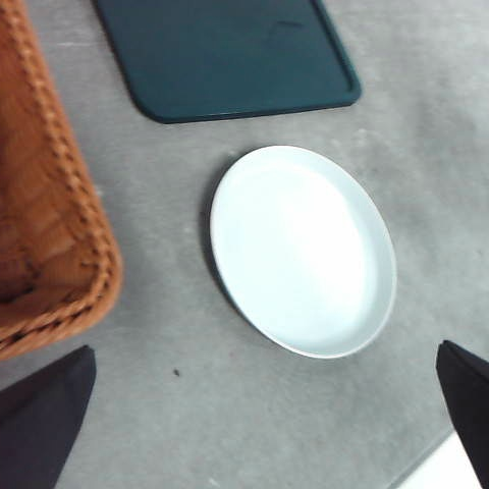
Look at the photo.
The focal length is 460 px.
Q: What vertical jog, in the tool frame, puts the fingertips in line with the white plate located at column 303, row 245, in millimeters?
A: down 72
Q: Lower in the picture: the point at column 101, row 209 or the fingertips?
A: the fingertips
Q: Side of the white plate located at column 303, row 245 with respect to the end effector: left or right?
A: right
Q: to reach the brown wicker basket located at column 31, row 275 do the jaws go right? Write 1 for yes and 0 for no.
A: 0
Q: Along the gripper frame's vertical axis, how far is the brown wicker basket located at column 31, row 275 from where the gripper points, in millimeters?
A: down 45
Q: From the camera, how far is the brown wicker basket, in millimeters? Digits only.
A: 282
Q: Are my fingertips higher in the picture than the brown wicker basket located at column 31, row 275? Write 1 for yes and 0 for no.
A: 0
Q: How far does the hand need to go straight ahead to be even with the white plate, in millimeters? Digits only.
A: 278
